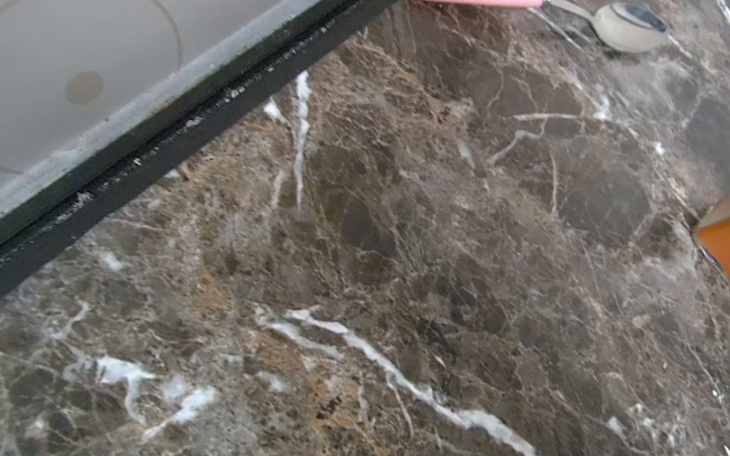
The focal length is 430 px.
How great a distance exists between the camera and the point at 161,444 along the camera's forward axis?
0.553 feet

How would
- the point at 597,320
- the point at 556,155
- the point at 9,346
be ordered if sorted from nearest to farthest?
the point at 9,346 < the point at 597,320 < the point at 556,155

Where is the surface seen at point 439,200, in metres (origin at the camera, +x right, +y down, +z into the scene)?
(0.039, -0.013, 0.218)

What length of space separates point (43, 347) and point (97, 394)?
0.085ft

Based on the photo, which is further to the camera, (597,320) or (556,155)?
(556,155)

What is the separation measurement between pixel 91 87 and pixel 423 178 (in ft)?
0.55

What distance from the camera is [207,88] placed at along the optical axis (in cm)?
27.0

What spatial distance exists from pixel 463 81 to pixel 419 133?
0.145ft

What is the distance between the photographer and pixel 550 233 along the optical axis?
8.73 inches

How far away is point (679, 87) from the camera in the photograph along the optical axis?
0.27m

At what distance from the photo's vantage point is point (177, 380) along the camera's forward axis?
17.6 centimetres

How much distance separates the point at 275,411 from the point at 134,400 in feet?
0.17

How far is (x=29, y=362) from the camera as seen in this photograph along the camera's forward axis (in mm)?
172

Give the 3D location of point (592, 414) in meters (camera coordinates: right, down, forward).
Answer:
(0.112, 0.086, 0.194)

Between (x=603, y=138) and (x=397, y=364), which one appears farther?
(x=603, y=138)

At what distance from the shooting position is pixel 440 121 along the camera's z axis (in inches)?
9.16

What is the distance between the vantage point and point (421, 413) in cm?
18.4

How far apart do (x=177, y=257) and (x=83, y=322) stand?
4.0 centimetres

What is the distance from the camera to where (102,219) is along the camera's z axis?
7.58 inches

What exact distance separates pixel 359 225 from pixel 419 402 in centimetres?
8.1

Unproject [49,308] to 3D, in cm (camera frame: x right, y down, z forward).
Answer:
(-11.9, 2.9, 17.9)

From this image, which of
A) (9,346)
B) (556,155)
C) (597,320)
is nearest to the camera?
(9,346)

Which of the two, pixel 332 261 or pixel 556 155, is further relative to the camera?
pixel 556 155
